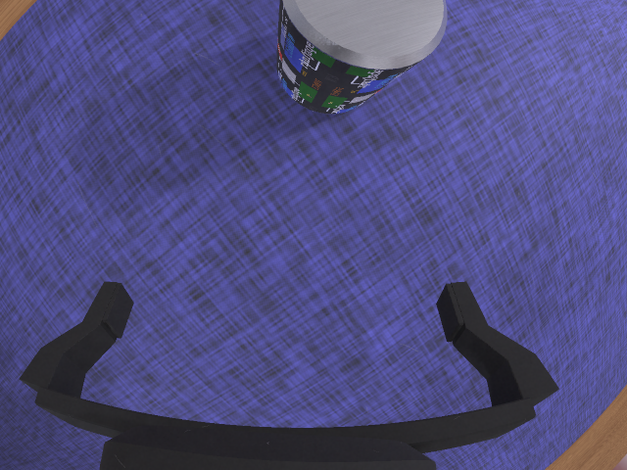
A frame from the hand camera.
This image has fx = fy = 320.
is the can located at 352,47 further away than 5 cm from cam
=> yep
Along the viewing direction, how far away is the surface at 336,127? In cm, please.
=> It's roughly 22.0 cm from the lens.
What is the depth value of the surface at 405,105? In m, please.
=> About 0.222 m from the camera.
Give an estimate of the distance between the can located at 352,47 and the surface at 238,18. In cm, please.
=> About 14.2 cm apart.
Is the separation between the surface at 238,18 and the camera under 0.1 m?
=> nope
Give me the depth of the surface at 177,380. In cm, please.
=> I'd estimate 24.1 cm.
